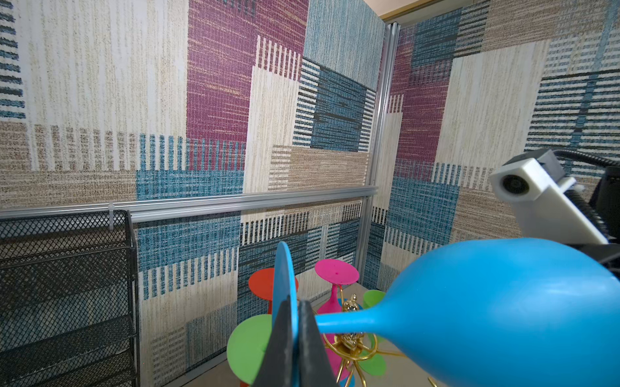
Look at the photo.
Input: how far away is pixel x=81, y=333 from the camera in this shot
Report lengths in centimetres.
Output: 33.6cm
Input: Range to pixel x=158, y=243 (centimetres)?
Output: 42.9cm
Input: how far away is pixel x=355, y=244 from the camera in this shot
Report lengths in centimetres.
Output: 96.3cm
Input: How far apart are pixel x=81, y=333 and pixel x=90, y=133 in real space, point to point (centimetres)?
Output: 30.1cm
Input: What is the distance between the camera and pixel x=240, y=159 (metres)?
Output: 0.509m
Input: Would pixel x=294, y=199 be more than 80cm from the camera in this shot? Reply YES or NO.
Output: NO
